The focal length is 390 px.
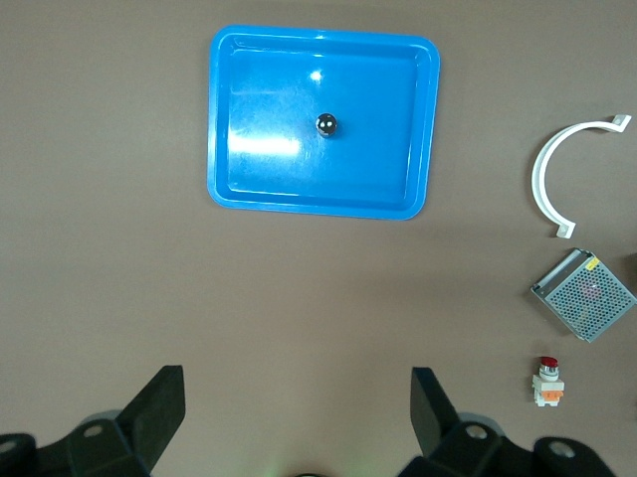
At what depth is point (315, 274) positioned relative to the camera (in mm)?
641

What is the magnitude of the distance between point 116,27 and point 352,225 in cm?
47.1

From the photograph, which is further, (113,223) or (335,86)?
(113,223)

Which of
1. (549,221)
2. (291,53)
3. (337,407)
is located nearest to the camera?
(291,53)

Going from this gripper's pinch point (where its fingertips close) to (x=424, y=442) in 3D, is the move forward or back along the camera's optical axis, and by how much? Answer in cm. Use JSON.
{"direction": "back", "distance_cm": 3.4}

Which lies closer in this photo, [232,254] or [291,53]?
[291,53]

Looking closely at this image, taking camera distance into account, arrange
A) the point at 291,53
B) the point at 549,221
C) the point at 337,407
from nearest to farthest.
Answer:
the point at 291,53
the point at 549,221
the point at 337,407

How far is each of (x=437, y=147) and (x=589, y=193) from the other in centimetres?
25.5

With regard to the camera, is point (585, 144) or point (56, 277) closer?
point (585, 144)

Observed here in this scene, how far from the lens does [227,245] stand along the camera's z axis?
63.6 cm

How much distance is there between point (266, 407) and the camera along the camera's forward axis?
68.6 centimetres

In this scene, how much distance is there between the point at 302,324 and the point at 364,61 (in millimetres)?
433

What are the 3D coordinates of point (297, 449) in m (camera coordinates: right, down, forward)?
(-0.045, 0.378, 0.699)

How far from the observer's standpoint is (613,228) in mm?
616

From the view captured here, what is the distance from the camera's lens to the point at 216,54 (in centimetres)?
56.0

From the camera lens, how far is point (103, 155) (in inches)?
24.19

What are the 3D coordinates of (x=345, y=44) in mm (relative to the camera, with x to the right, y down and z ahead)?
(35, -289, 557)

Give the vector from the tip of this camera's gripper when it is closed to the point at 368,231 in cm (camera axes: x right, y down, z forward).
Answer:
(8.7, -8.1, 46.2)

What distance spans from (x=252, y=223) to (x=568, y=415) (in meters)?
0.648

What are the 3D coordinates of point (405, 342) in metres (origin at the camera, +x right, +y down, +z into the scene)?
(0.143, 0.171, 0.659)

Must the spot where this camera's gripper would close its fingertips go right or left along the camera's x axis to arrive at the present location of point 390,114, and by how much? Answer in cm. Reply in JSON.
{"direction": "right", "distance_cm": 11.7}

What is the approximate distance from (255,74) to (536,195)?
47.4 cm

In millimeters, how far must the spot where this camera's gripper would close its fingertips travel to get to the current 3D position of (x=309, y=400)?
562

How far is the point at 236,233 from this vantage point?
63.2 cm

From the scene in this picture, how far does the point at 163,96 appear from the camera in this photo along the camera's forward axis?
1.958ft

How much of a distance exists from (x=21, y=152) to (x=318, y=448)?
2.334ft

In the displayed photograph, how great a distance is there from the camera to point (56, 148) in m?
0.614
